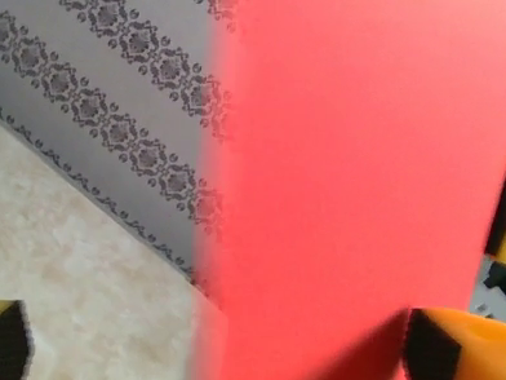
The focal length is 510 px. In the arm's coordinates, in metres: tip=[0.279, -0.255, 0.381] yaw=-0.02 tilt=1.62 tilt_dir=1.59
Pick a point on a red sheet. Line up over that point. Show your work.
Red sheet: at (384, 233)
Where the gripper would land: (217, 329)
Gap right in the image: about 0.009 m
Gap up in the image: about 0.000 m
Image right, in the arm's axes = (cos(yaw), sin(yaw)) = (cos(-0.02), sin(-0.02)) = (1.000, -0.020)
Image up, in the arm's axes = (-sin(yaw), cos(yaw)) = (0.020, 1.000)
Move = gap right * image right + gap up * image up = 0.009 * (1.000, -0.020) + 0.000 * (0.020, 1.000) = (0.009, 0.000) m
Target = tip + move = (0.279, -0.255) + (0.009, 0.000) = (0.288, -0.255) m
Length of the move = sqrt(0.009^2 + 0.000^2) = 0.009 m
Lined up to begin with (within 0.02 m)? 0.009 < 0.02, so yes
